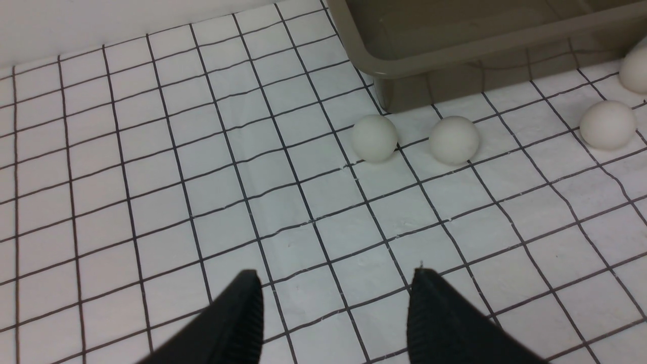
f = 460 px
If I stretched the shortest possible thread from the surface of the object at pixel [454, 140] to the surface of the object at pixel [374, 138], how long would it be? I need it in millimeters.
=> 27 mm
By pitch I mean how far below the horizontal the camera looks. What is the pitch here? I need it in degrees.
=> 58°
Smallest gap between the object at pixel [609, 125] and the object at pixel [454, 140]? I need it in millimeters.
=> 94 mm
